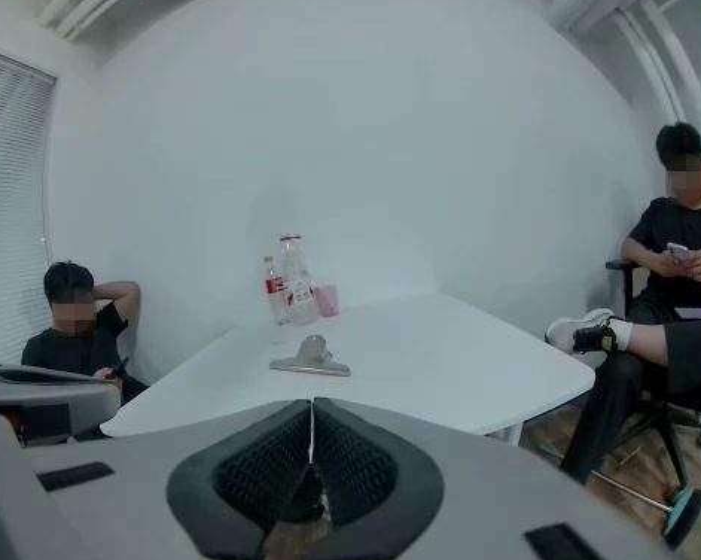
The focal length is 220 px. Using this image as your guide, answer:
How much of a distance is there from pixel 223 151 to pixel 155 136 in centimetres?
41.4

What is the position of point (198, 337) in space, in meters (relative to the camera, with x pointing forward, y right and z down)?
(0.826, -0.656, 0.251)

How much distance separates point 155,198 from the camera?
73.7 cm

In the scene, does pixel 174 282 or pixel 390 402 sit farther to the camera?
pixel 174 282

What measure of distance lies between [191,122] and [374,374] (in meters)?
1.137

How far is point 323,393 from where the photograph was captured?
331mm

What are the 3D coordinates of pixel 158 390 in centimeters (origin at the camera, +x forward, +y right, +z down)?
(36.4, -42.7, 25.4)

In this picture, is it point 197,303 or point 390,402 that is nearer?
point 390,402

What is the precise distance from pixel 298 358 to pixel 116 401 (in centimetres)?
69.0

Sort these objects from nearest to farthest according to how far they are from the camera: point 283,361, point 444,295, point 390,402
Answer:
point 390,402
point 283,361
point 444,295

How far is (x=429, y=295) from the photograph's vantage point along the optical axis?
0.772 meters

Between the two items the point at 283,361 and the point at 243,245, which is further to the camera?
the point at 243,245

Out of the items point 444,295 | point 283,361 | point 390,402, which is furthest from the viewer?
point 444,295

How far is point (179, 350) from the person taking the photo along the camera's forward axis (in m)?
0.835

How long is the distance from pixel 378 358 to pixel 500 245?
2.303 ft

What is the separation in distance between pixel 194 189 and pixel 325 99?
0.622 metres

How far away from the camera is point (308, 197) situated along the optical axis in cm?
76.2

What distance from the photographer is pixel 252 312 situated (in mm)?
814

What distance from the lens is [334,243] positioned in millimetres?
786

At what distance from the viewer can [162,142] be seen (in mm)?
703

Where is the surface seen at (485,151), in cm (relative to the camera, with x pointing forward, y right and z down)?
(75.3, 52.6, -48.5)

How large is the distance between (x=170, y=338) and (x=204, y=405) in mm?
770

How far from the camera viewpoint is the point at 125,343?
826mm
